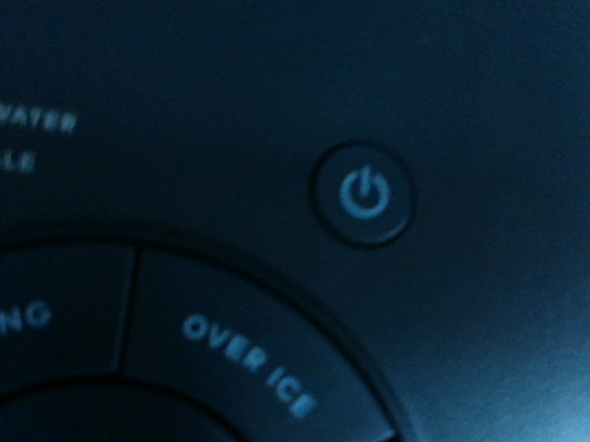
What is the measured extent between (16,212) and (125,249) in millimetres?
11

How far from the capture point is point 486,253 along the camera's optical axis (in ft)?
0.251

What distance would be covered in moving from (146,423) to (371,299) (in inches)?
1.02

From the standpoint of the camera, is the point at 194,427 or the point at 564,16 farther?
the point at 564,16

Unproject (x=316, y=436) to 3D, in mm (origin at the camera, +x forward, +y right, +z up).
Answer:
(67, 2, -22)

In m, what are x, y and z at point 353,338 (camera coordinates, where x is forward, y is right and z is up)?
(0.070, 0.006, -0.012)

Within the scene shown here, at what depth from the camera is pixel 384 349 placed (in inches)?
2.78

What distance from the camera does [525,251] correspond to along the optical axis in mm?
78

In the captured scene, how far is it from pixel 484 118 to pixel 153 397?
0.162 ft

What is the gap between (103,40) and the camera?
0.231ft

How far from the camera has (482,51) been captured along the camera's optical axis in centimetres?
8.2

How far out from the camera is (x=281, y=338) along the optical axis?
0.222 ft

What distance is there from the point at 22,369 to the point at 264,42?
4.2cm

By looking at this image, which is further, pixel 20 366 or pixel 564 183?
pixel 564 183

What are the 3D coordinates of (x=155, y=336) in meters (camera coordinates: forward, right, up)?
(0.065, -0.014, -0.011)

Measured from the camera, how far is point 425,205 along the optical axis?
7.6cm

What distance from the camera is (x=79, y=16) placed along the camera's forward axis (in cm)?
7.0

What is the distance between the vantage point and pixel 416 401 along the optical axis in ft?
0.231
